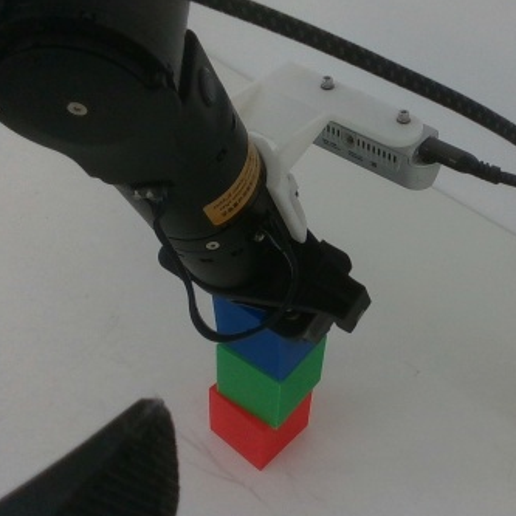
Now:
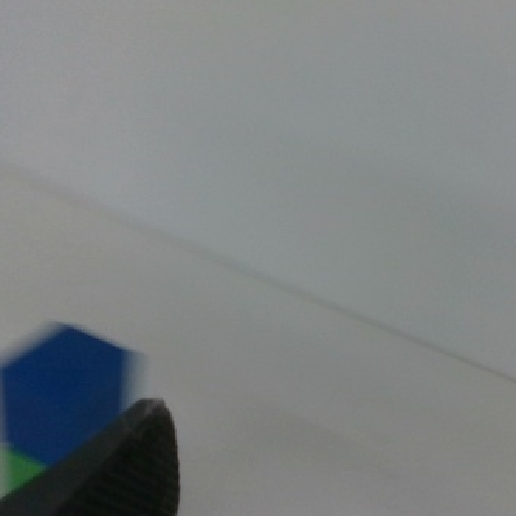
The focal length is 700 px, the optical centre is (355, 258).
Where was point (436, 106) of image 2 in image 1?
out of view
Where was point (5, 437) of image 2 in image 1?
[227, 351]
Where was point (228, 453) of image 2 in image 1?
[401, 375]
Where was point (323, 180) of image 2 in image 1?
out of view
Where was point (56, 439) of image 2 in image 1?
[269, 362]
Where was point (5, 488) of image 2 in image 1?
[222, 387]
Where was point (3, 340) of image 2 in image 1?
hidden
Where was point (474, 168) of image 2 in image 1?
out of view
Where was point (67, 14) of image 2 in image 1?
out of view
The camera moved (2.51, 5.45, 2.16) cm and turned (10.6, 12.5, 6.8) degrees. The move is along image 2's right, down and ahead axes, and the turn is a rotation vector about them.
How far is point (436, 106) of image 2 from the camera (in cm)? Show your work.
Match in image 1: out of view, so can't triangulate
Estimated depth ≈ 56.9 cm
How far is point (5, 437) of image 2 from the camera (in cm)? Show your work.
Match in image 1: (227, 351)
Lens distortion: small
Without the rotation = (227, 351) rotated by (-10.6, -12.5, -6.8) degrees = (71, 525)
Shift in y = 525 - 437 = 88 px
Pixels from centre = 525 - 258 = 267 px
Depth = (focal length × move down - pixels from centre × move ahead) / shift = (700 × 5.45 - 267 × 2.16) / 88 = (3815 - 576.72) / 88 = 3238.28 / 88 = 36.8 cm
